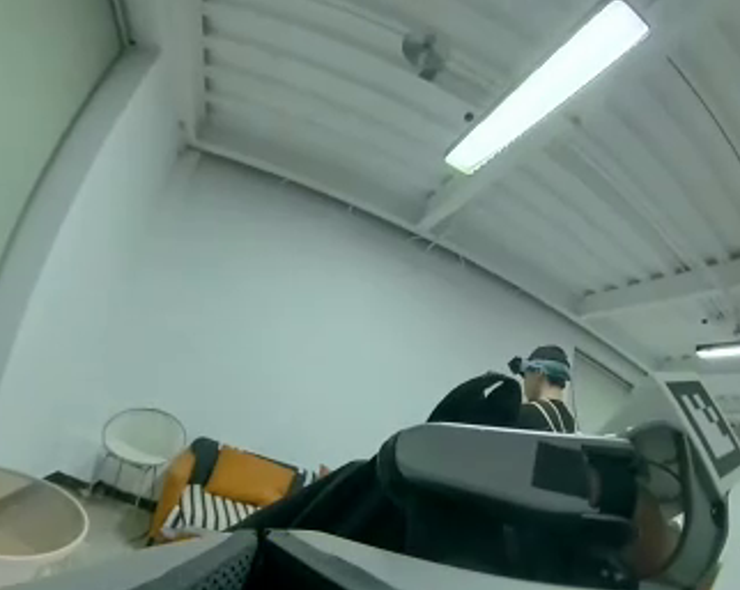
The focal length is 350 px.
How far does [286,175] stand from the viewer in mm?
2625

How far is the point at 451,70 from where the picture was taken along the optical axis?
6.012 feet

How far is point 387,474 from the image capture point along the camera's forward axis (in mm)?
136

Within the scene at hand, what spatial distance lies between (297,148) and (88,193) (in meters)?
1.672

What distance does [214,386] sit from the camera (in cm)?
215.2

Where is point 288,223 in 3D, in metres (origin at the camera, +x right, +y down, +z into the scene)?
(-0.612, -0.568, 2.681)

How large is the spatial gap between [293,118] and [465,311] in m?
2.067

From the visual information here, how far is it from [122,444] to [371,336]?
76.91 inches

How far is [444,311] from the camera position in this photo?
3.053 meters

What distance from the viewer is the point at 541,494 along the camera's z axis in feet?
0.382

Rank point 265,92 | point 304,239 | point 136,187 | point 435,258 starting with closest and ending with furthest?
point 136,187 → point 265,92 → point 304,239 → point 435,258

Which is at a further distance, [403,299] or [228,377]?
[403,299]

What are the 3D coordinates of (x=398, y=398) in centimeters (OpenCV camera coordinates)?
(24.5, 79.4, 269.5)

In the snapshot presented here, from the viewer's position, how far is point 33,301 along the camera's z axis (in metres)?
1.015

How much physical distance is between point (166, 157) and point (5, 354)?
1790 mm

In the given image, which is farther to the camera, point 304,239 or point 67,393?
point 304,239

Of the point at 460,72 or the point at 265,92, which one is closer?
the point at 460,72

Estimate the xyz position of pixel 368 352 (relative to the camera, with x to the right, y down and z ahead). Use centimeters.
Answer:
(0.0, 43.5, 268.3)

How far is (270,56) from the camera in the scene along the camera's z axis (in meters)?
1.909

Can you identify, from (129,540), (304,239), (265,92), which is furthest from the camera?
(304,239)

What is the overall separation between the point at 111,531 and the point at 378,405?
203.7 centimetres

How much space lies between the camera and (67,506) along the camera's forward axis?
0.756 m

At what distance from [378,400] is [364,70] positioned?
2.204m
